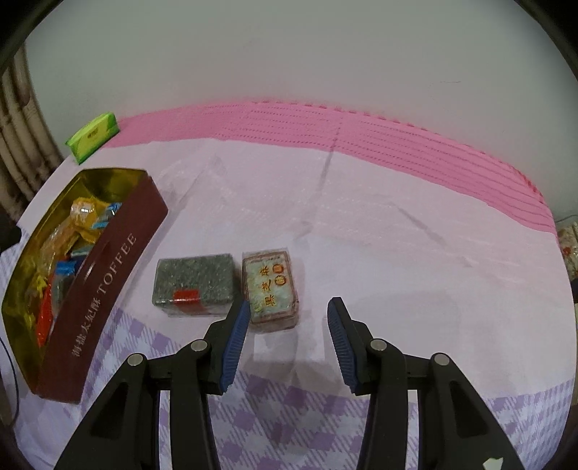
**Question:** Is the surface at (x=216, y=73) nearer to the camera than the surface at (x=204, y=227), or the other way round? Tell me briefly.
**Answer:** Should be the surface at (x=204, y=227).

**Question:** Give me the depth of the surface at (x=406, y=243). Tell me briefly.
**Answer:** Roughly 172 millimeters.

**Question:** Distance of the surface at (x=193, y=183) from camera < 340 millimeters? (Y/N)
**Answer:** Y

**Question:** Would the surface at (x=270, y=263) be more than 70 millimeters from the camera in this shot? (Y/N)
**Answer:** Y

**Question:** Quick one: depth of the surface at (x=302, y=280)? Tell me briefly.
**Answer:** Maybe 159 millimeters.

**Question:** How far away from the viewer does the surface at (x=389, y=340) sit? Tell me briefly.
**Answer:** Somewhere near 131 millimeters.

